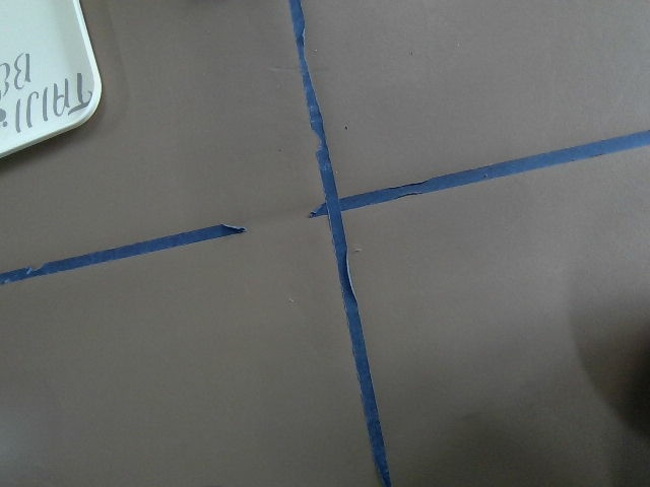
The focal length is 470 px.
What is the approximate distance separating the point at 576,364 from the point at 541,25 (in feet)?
0.81

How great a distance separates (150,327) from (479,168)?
289 mm

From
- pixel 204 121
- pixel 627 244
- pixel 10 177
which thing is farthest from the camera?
pixel 10 177

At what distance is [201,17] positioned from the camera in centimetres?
38.9

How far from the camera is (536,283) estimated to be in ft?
1.10

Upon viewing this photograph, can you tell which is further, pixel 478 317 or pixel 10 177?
pixel 10 177

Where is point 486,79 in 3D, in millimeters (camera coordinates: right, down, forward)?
(119, -120, 348)

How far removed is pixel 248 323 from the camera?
373mm

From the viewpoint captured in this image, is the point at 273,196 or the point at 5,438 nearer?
the point at 273,196

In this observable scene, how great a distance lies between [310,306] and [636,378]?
235 millimetres

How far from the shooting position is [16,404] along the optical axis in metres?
0.41

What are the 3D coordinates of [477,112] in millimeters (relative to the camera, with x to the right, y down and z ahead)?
(112, -96, 348)

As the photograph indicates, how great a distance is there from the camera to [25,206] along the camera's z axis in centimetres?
41.2

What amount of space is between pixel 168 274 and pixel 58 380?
0.14 m

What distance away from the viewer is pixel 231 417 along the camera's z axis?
37.3 cm

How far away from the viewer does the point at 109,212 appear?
15.66 inches

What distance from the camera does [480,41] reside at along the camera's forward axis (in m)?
0.35

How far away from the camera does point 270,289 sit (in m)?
0.37

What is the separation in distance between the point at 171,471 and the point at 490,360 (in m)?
0.27

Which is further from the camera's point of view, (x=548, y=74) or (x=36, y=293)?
(x=36, y=293)

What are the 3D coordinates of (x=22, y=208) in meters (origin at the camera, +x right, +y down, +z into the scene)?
(-0.267, -0.030, 0.412)

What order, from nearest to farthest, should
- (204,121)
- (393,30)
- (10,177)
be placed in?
(393,30) < (204,121) < (10,177)

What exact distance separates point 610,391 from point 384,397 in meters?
0.16
